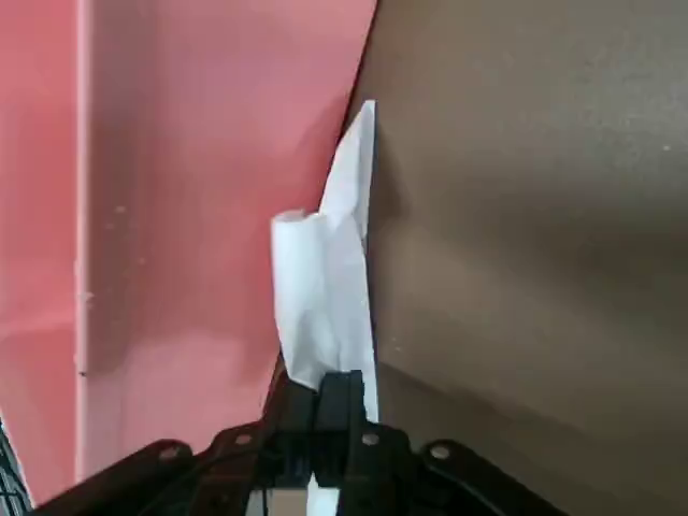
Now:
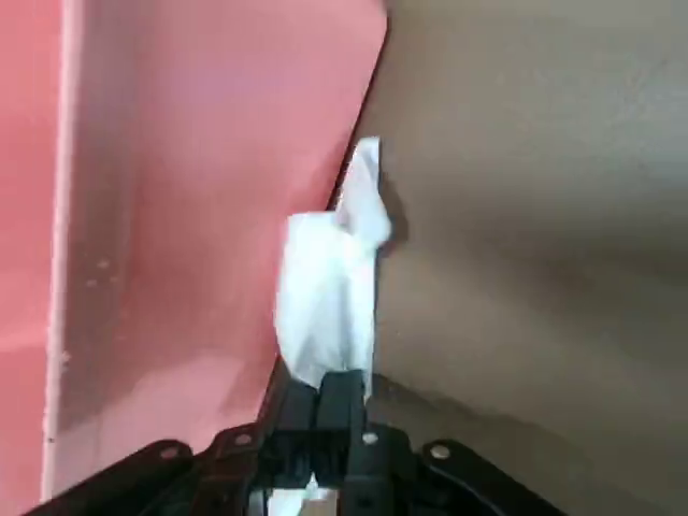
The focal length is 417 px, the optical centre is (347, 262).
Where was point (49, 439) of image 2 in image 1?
[81, 372]
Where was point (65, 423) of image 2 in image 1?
[93, 362]
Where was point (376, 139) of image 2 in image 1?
[372, 102]
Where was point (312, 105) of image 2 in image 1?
[308, 66]
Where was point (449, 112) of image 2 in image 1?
[440, 65]
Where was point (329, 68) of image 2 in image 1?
[323, 29]
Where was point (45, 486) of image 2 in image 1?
[80, 419]
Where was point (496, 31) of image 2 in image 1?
out of view
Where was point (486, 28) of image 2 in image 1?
out of view
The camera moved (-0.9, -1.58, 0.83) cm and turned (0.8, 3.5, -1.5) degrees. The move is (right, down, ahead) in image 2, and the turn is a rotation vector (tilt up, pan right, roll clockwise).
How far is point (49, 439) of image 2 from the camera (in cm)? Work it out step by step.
Same point in image 1: (81, 372)
Lens distortion: small
Without the rotation = (81, 372) rotated by (-0.8, -3.5, 1.5) degrees = (39, 375)
Shift in y = 375 − 439 = -64 px
Pixels from centre = 375 − 262 = 113 px
Depth = (focal length × move down − pixels from centre × move ahead) / shift = (417 × (-1.58) − 113 × 0.83) / (-64) = (-658.86 − 93.79) / (-64) = -752.65 / (-64) = 11.8 cm
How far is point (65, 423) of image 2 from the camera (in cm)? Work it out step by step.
Same point in image 1: (93, 362)
Lens distortion: small
Without the rotation = (93, 362) rotated by (-0.8, -3.5, 1.5) degrees = (53, 365)
Shift in y = 365 − 423 = -58 px
Pixels from centre = 365 − 262 = 103 px
Depth = (focal length × move down − pixels from centre × move ahead) / shift = (417 × (-1.58) − 103 × 0.83) / (-58) = (-658.86 − 85.49) / (-58) = -744.35 / (-58) = 12.8 cm
